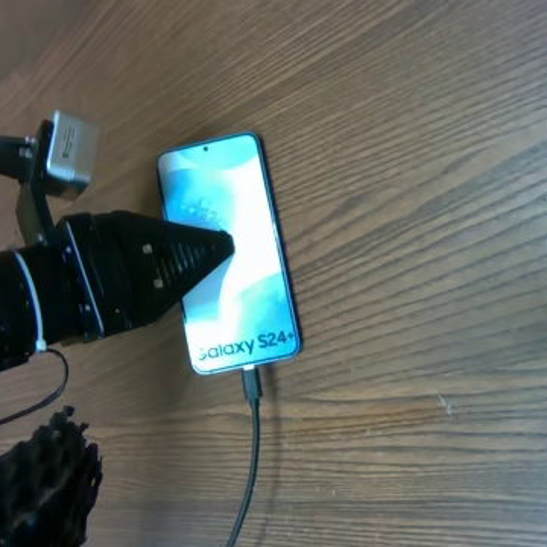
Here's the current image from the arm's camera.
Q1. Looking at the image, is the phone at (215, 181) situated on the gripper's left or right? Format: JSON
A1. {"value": "left"}

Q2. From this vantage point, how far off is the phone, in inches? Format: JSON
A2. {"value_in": 14.2}

